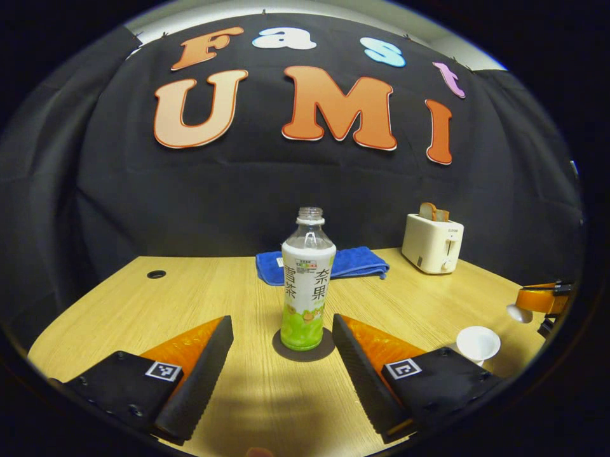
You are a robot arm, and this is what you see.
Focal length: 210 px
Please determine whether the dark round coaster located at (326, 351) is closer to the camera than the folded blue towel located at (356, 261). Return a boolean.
True
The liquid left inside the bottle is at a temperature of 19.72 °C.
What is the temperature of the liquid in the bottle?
The liquid in the bottle is at 19.72 °C.
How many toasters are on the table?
There is one toaster on the table.
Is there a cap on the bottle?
No, the bottle has no cap on it.
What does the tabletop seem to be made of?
Light-coloured wood
